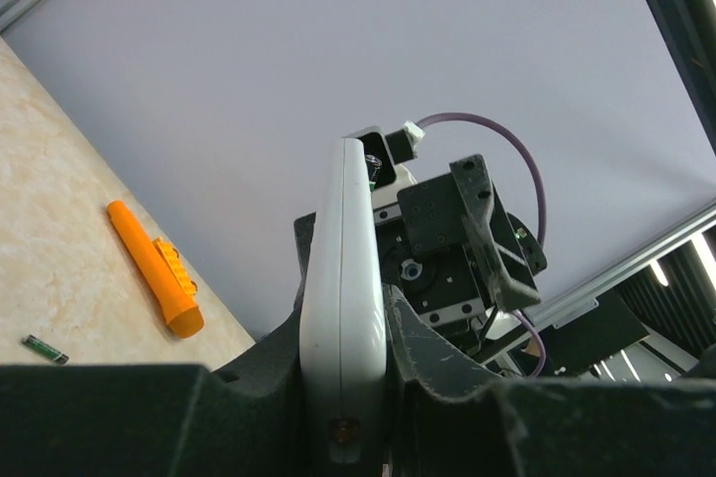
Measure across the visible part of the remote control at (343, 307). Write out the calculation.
Actual size ≈ 1.6 cm
Edges: (302, 307), (383, 307)
Size in pixels = 383 - 302 = 81 px
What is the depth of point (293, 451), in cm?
7.7
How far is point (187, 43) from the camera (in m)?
0.744
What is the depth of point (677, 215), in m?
0.864
